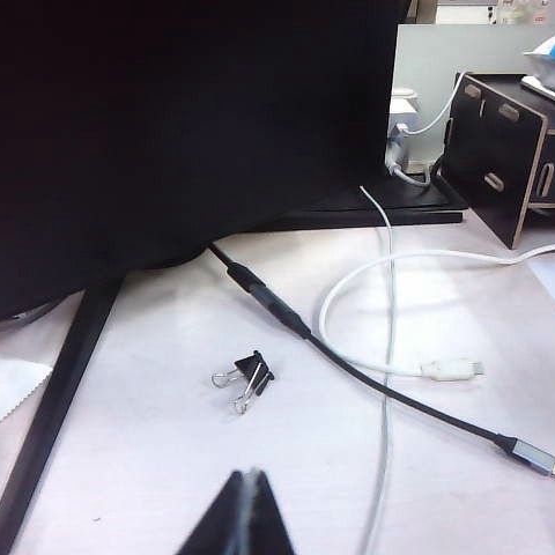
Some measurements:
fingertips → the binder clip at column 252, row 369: 216 millimeters
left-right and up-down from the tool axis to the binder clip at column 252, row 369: left: 22 millimeters; down: 117 millimeters
